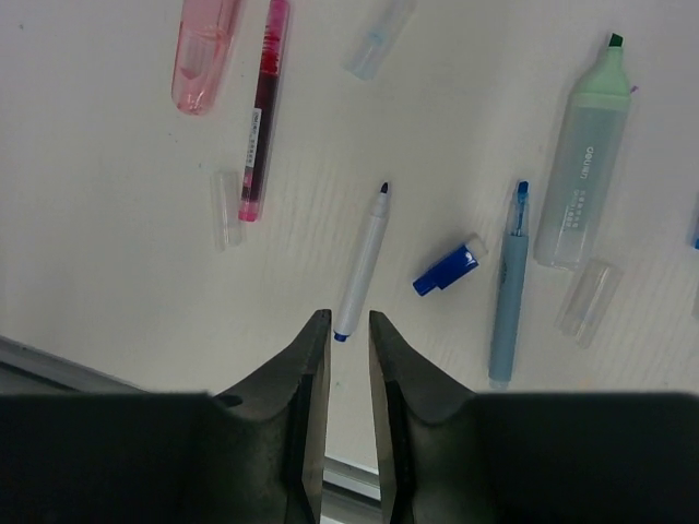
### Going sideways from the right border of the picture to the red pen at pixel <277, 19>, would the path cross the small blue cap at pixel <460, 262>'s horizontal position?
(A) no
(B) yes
(B)

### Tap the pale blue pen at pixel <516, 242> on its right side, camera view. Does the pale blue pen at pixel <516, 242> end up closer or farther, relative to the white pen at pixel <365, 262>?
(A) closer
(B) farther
(A)

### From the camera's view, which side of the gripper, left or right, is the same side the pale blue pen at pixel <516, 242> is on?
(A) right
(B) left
(A)

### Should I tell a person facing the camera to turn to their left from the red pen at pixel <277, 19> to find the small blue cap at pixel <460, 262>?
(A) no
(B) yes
(B)

